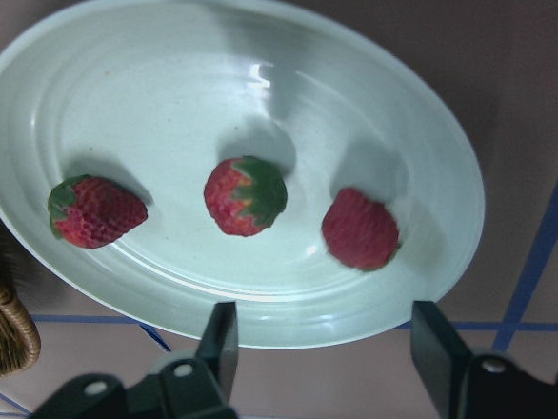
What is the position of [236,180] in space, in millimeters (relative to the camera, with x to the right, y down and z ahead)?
(-15, -11, 162)

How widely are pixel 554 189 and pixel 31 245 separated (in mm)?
228

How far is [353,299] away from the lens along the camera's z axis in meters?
0.229

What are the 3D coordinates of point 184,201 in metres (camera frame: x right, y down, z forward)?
(-0.042, -0.004, 0.201)

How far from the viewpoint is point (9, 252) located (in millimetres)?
262

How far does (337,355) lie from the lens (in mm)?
315

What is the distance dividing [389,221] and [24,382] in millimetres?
428

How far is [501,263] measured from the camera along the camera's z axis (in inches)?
8.50

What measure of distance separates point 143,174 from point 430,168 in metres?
0.117

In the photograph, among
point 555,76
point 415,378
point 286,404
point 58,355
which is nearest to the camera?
point 555,76

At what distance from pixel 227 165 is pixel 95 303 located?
0.598ft

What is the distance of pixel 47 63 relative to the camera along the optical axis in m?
0.141

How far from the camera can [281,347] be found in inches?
9.80

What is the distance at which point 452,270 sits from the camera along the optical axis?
186mm

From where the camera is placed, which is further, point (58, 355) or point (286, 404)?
point (286, 404)

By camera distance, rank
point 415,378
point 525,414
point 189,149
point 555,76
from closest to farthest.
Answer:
point 525,414, point 555,76, point 189,149, point 415,378

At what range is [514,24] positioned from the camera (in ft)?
0.432

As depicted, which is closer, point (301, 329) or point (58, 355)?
point (301, 329)

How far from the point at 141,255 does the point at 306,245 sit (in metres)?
0.086

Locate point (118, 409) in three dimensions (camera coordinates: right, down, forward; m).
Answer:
(-0.035, 0.044, 0.098)

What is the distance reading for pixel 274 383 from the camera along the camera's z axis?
36.7 cm
